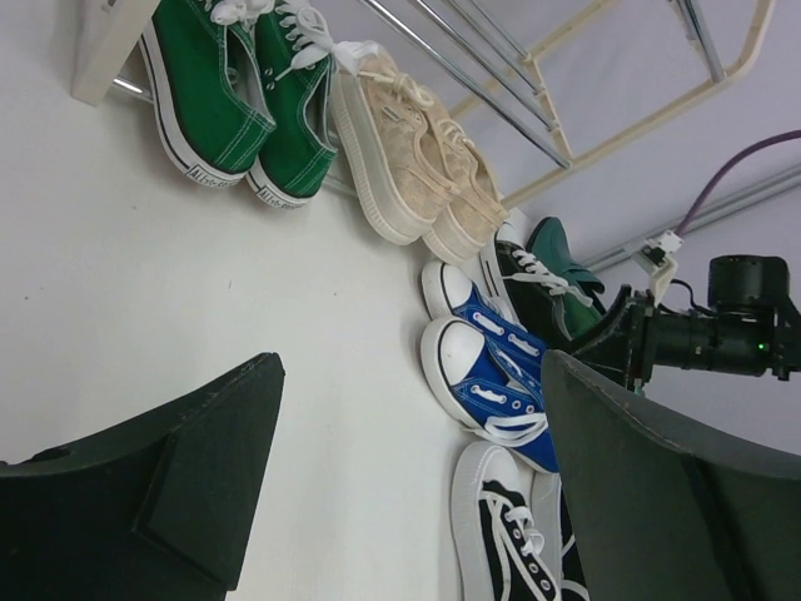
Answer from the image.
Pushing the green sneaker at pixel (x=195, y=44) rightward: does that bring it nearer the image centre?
Yes.
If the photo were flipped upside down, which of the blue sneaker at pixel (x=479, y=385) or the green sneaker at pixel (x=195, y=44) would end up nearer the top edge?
The blue sneaker.
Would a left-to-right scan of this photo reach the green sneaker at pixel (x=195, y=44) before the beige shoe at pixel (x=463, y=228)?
Yes.
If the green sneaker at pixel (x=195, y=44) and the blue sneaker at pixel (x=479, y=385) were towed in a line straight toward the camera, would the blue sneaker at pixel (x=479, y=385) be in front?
No.
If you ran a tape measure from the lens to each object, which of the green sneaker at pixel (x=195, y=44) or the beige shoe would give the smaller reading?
The green sneaker.
